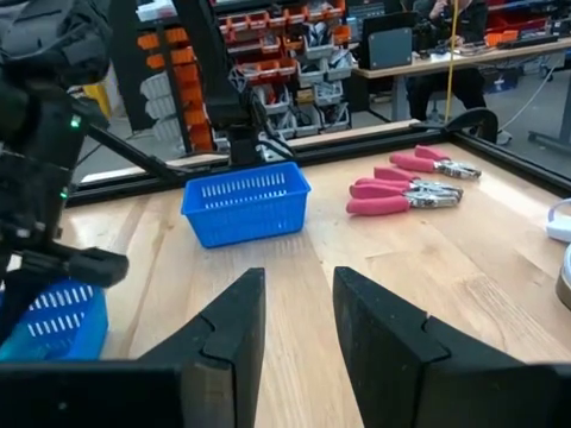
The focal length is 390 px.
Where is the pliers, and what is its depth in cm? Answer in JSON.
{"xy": [430, 159], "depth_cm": 57.6}
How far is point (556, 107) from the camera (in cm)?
332.2
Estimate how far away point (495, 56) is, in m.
2.036
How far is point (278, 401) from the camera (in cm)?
26.6
